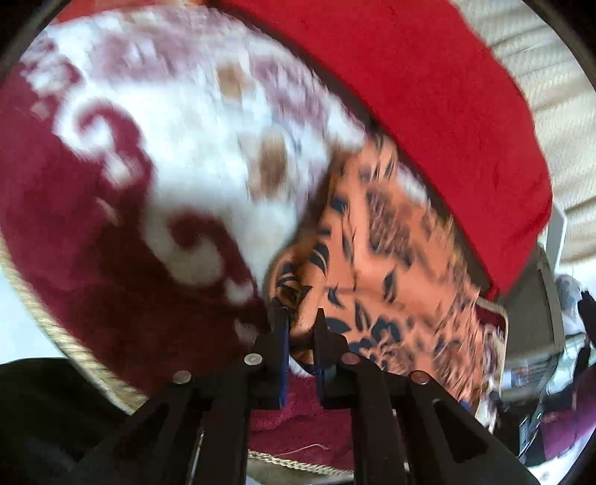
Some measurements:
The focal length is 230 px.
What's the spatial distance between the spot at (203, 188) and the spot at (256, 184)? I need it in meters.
Somewhere around 0.043 m.
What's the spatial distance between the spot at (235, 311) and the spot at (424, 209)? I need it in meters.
Somewhere around 0.251 m.
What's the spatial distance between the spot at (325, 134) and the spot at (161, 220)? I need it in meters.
Somewhere around 0.217 m.
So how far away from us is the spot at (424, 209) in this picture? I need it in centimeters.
I'd say 25.6 cm.
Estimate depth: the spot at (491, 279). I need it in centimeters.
It's 55.8 cm away.
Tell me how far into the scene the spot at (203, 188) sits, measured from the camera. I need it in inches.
About 5.5 in from the camera.
